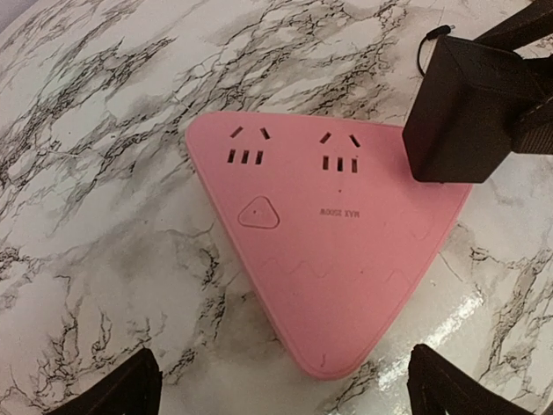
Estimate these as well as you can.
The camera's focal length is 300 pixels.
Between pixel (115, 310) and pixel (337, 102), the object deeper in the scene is pixel (337, 102).
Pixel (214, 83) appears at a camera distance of 185 millimetres.
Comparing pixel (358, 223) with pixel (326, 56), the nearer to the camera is pixel (358, 223).
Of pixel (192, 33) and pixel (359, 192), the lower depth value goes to pixel (359, 192).
